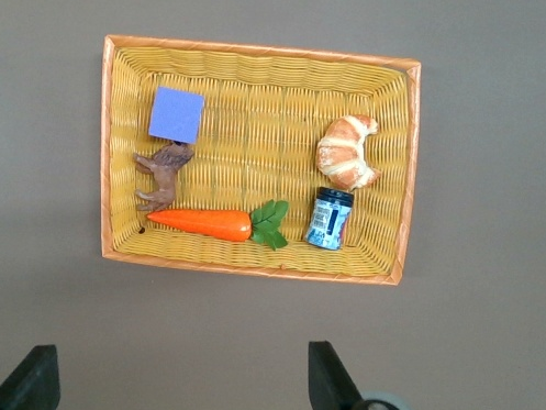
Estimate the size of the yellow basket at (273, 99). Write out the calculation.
Real size: about 39.6 cm
Edges: (102, 149), (414, 172)
Size in the image = sqrt((414 - 102)^2 + (172 - 149)^2) = 313 px
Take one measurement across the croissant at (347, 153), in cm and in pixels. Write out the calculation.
Real size: about 9.7 cm
Edges: (346, 115), (349, 189)
Size in the image = sqrt((349 - 346)^2 + (189 - 115)^2) = 74 px
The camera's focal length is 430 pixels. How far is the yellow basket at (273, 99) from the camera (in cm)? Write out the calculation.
Depth = focal length * real size / size in the image = 430 * 39.6 / 313 = 54.4 cm
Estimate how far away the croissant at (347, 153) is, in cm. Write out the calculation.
Depth = focal length * real size / size in the image = 430 * 9.7 / 74 = 56.4 cm
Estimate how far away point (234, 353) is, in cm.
62.8
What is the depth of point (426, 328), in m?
0.62
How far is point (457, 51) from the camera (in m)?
0.58
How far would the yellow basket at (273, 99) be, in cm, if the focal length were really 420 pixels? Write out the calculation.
Depth = focal length * real size / size in the image = 420 * 39.6 / 313 = 53.1 cm
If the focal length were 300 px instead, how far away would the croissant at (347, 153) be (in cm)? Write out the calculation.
Depth = focal length * real size / size in the image = 300 * 9.7 / 74 = 39.3 cm
